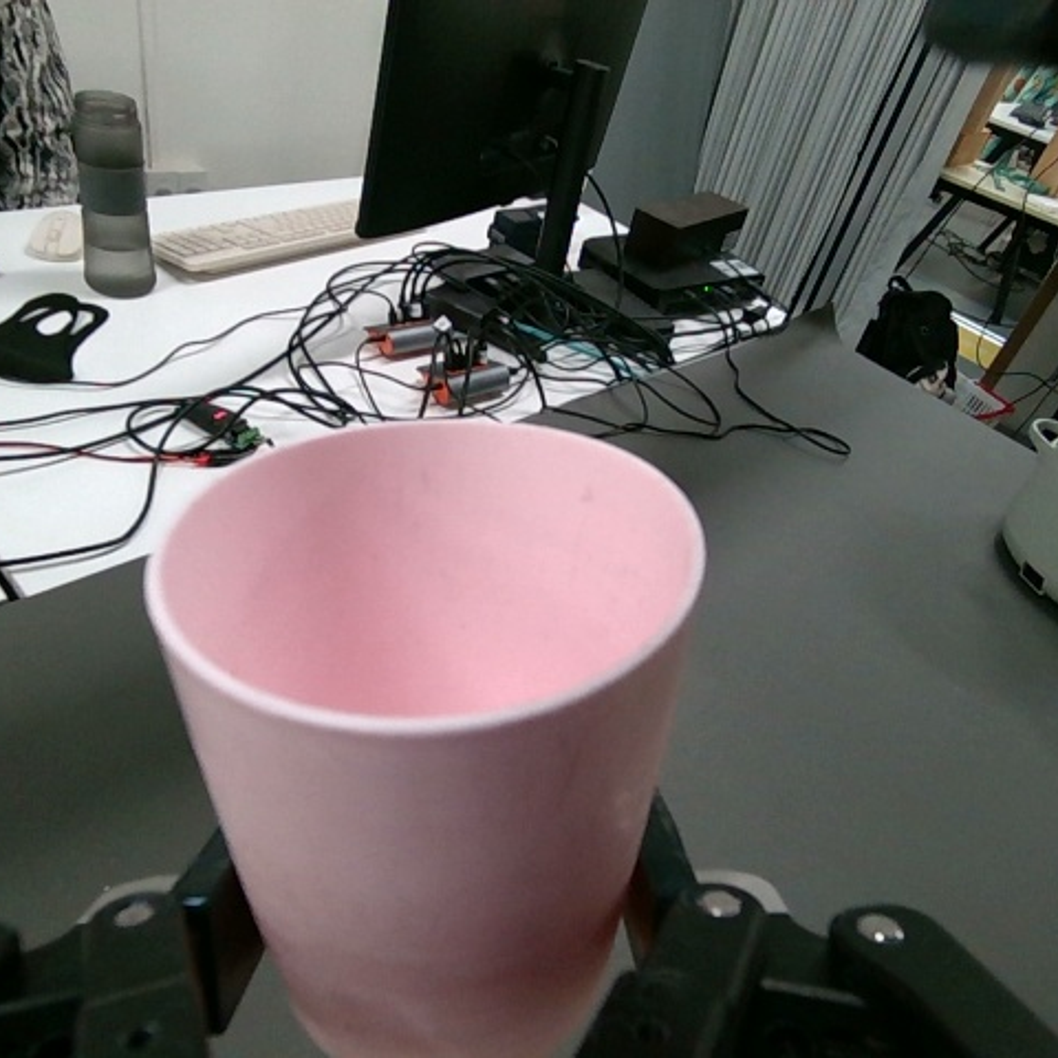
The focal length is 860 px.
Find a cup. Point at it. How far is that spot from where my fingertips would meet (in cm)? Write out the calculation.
Where the fingertips would meet: at (454, 861), depth ≈ 16.4 cm
Cup: at (435, 728), depth ≈ 8.0 cm
Forward = object depth − fingertip depth = 8.0 − 16.4 = -8.4 cm
Right of the fingertips ≈ 0.4 cm
Down from the fingertips ≈ -4.5 cm
Distance = √(forward² + right² + down²) = √((-8.4)² + 0.4² + (-4.5)²) = 9.5 cm
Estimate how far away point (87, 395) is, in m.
0.851
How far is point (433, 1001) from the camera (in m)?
0.109
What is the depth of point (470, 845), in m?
0.089
